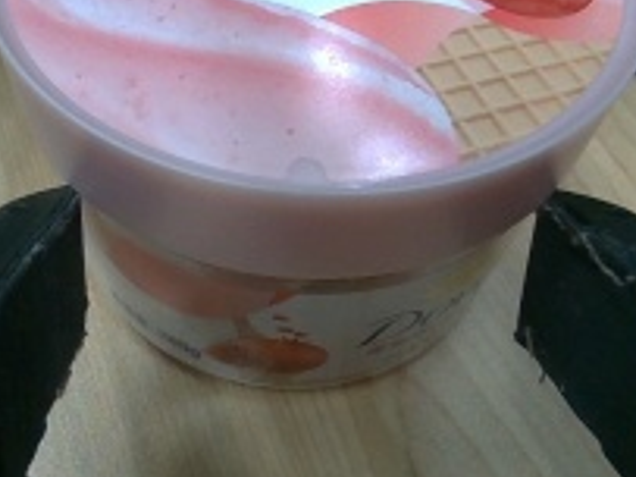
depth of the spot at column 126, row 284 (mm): 100
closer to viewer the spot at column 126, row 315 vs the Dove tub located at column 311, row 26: Dove tub located at column 311, row 26
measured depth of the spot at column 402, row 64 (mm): 74
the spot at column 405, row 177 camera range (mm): 68
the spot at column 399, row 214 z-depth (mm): 70
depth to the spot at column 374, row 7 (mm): 78
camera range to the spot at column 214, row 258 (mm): 77
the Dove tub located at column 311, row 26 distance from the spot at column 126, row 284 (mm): 48
